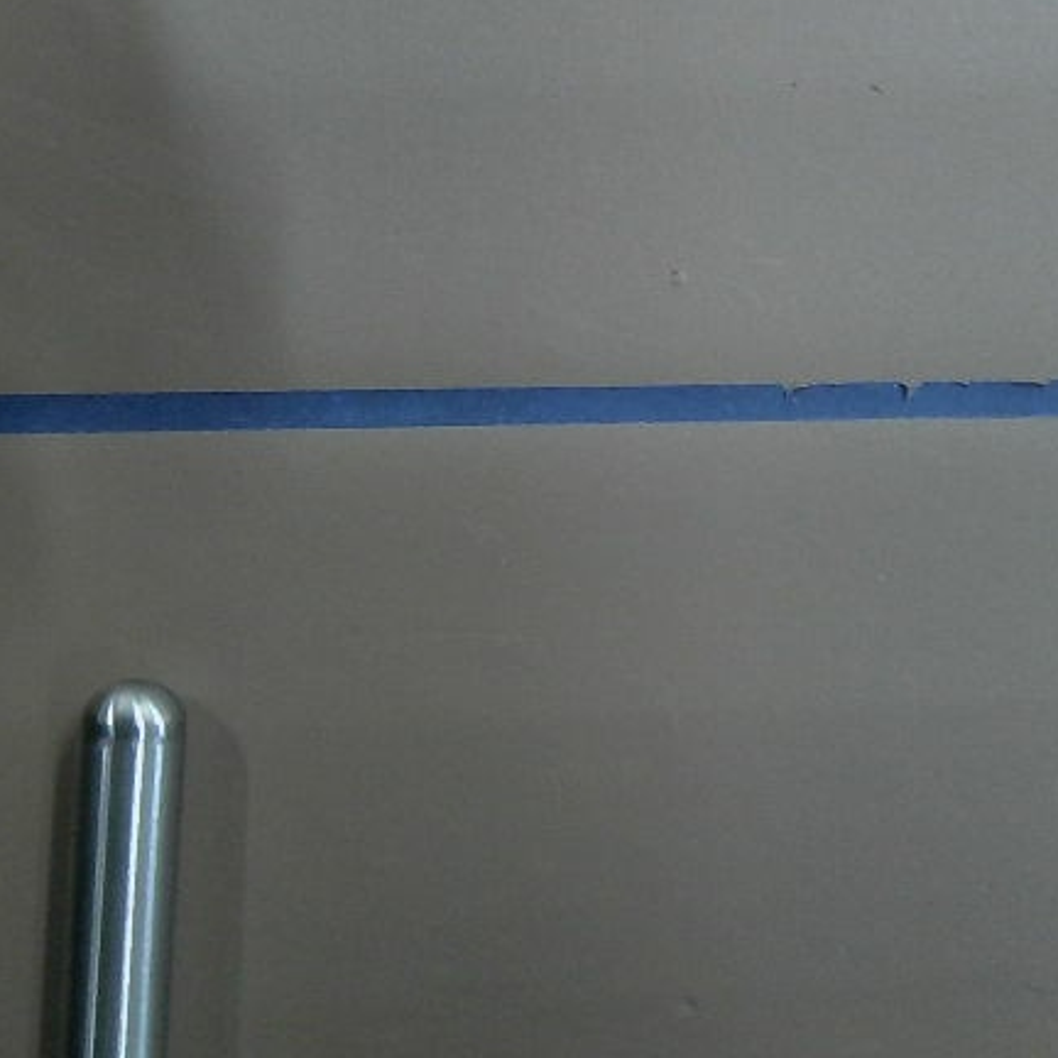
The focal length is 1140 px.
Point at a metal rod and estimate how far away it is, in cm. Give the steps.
Position in the image: (135, 721)
Edges: (81, 868), (171, 872)
Size in the image = √((171 - 81)² + (872 - 868)²) = 90 px
True size ≈ 2.1 cm
Distance = focal length × true size / size in the image = 1140 × 2.1 / 90 = 26.6 cm
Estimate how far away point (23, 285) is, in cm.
28.7
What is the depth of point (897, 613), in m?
0.301
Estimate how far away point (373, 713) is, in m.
0.294
